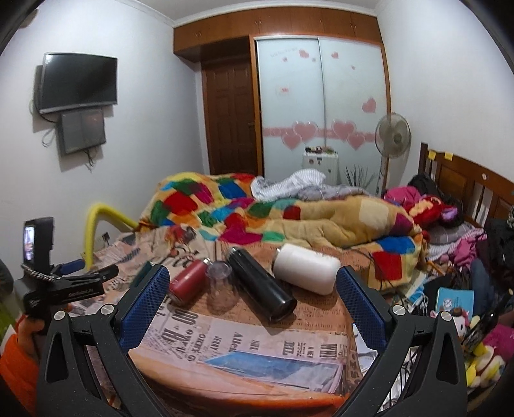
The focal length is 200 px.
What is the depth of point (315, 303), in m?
0.365
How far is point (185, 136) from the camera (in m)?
2.434
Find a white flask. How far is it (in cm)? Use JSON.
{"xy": [305, 268], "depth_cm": 37.2}
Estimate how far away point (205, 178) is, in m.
1.183
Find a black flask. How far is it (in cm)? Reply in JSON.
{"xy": [262, 284], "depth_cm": 35.8}
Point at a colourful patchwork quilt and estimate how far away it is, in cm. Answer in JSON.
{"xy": [257, 212], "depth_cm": 93.1}
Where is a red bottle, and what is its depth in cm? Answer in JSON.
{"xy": [186, 282], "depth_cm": 38.3}
